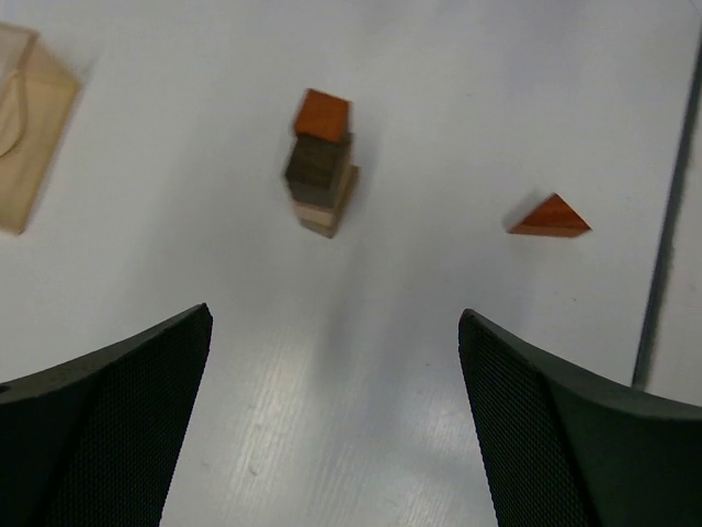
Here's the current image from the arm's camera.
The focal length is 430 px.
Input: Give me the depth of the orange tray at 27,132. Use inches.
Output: 14.3
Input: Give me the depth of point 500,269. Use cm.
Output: 36.3
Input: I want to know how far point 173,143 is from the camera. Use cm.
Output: 38.8
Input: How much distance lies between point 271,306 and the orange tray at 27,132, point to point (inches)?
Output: 10.2
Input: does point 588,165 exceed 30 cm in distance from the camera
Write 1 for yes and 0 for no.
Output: 1
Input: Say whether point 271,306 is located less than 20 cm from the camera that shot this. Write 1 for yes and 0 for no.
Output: 0
